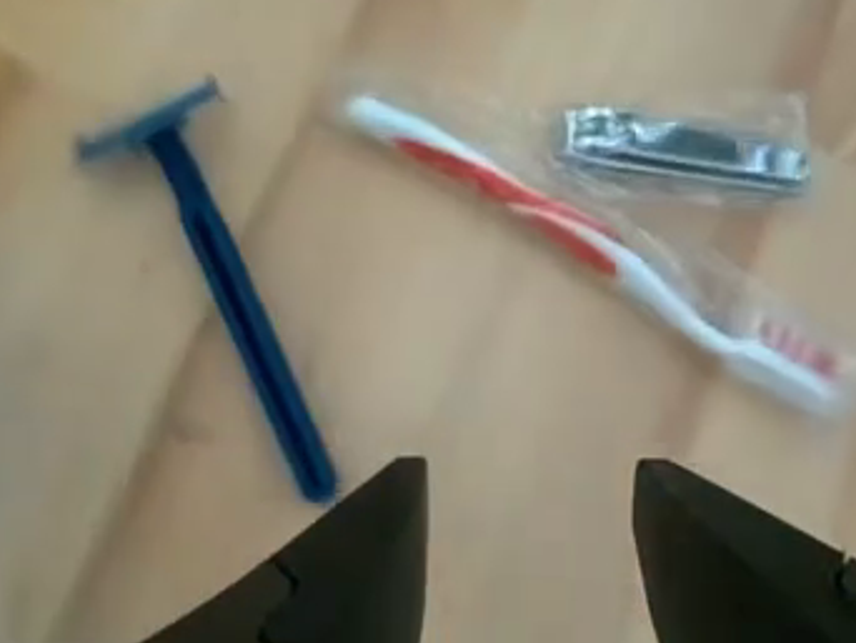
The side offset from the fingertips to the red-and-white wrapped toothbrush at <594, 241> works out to 2.7 centimetres right.
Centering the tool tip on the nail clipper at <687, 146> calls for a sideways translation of 5.4 centimetres right.
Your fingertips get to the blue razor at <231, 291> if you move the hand 7.0 centimetres left, 0.0 centimetres up and 10.7 centimetres forward.
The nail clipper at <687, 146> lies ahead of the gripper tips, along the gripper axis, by 14.5 centimetres.
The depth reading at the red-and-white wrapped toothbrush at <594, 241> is 23.1 centimetres.
